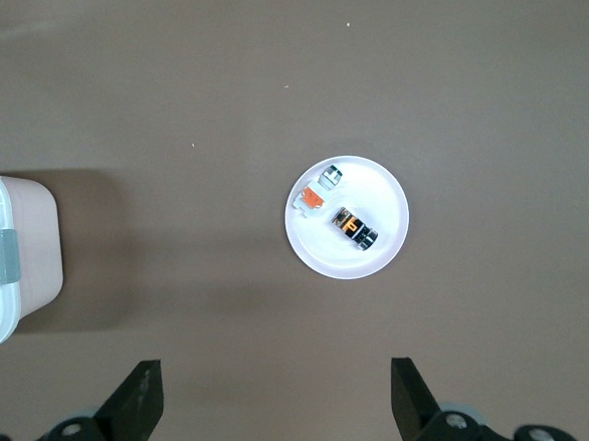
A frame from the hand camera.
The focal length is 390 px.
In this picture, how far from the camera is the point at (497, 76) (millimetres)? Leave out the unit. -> 572
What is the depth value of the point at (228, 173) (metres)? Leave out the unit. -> 0.598
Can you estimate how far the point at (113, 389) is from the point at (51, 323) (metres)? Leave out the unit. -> 0.144
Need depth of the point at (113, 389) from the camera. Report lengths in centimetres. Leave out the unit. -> 62.8
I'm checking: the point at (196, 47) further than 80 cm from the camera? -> No.
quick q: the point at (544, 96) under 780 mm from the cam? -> Yes.
